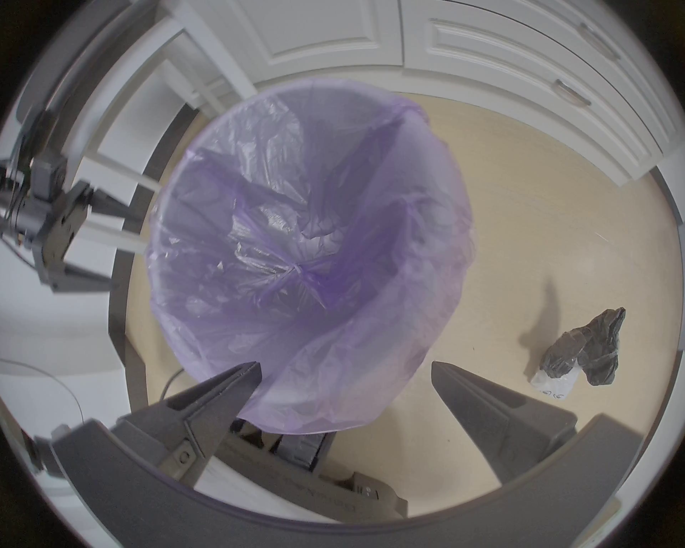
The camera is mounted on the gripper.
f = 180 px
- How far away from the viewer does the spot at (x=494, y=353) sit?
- 24.8 centimeters
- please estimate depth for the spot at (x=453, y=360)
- 26.6 centimeters
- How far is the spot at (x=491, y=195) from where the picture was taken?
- 28.2 centimeters
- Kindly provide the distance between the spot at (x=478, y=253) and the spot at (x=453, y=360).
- 18.9 centimeters
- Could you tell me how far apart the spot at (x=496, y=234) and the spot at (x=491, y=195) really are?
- 8.1 centimeters
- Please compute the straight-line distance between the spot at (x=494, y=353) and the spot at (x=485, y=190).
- 30.2 centimeters
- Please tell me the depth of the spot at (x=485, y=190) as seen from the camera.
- 28.6 centimeters
